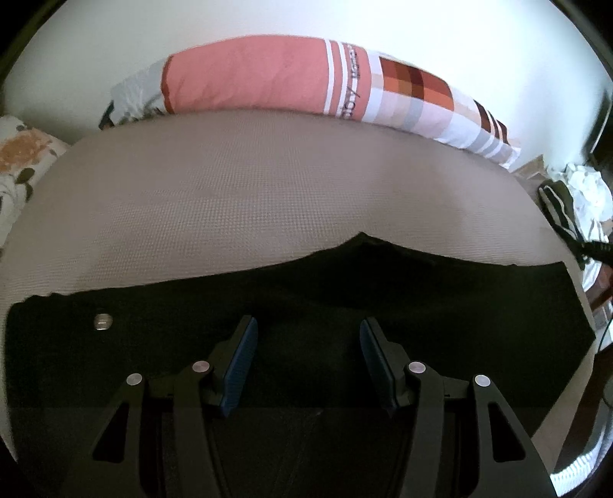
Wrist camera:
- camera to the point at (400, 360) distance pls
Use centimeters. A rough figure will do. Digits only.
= 8
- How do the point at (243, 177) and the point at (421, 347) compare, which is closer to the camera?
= point at (421, 347)
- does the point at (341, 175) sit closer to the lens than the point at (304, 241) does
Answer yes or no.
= no
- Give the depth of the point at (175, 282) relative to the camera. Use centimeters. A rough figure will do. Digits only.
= 14
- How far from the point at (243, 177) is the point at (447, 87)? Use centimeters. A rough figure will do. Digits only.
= 46
